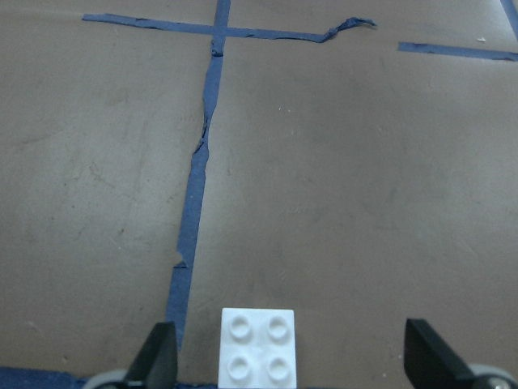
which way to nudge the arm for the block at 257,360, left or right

left

